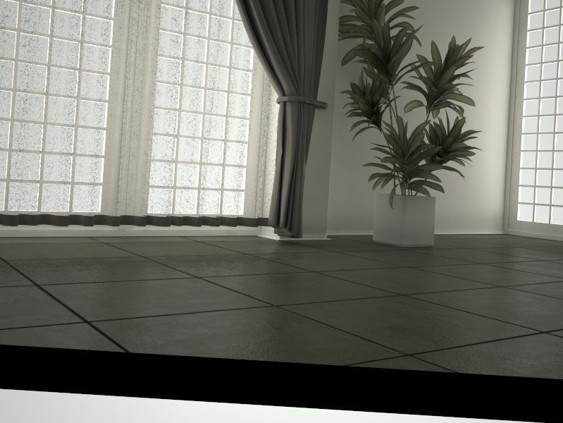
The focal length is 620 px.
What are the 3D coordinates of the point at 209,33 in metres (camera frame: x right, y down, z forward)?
(-0.44, -1.10, 3.80)

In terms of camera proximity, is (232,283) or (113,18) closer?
(232,283)

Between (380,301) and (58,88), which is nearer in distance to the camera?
(380,301)

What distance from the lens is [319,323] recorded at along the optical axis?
6.17ft

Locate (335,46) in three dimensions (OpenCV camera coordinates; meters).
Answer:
(0.39, -1.19, 4.43)

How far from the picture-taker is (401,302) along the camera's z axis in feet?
7.43

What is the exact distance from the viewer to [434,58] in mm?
4567

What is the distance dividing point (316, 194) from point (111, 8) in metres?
1.84

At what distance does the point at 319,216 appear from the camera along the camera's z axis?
447 cm

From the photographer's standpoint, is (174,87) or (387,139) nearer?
(174,87)

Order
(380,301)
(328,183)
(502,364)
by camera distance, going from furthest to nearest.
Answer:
(328,183) → (380,301) → (502,364)

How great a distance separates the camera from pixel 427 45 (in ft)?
17.6

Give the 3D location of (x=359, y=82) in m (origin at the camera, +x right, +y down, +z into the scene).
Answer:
(0.58, -0.95, 4.54)

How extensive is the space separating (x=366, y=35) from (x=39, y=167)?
2354 millimetres

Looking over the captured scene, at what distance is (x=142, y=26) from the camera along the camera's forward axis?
362 cm

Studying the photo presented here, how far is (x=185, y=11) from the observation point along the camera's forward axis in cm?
368

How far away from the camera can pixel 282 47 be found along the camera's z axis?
3.82 metres

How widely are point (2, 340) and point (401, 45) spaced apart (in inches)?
132

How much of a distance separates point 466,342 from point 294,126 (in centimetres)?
237

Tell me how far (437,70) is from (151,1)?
84.6 inches

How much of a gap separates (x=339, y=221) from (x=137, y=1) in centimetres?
229

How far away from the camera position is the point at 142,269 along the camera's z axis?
2.70 m

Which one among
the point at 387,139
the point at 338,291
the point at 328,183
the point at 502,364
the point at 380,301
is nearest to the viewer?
the point at 502,364
